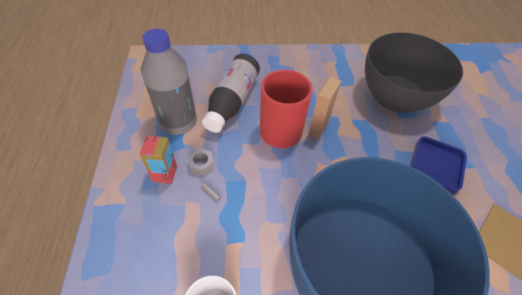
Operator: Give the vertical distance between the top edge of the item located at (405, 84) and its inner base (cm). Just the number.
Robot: 6.9
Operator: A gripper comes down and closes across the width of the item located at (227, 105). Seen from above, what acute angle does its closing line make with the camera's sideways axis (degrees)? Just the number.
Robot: 17
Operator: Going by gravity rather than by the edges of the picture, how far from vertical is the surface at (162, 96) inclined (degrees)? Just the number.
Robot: 0
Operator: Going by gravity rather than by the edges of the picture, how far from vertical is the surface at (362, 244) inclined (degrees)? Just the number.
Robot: 90
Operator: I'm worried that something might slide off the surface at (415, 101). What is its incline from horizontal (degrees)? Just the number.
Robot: 80
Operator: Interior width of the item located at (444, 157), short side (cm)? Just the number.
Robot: 6.1
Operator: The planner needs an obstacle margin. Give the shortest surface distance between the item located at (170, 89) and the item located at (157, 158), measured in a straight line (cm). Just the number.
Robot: 5.5
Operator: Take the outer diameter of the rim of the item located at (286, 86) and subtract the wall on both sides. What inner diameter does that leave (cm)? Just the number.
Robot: 6.0
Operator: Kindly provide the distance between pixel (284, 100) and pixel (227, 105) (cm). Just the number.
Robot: 8.5
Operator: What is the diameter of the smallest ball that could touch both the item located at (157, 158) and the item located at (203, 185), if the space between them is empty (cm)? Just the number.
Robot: 3.9
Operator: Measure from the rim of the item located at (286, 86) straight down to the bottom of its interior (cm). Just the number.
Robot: 9.0
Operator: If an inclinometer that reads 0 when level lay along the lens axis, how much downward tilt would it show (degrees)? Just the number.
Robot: 54
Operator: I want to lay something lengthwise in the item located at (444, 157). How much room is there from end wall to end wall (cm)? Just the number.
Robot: 7.0
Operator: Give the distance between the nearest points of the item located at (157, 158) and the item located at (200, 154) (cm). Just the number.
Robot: 1.8
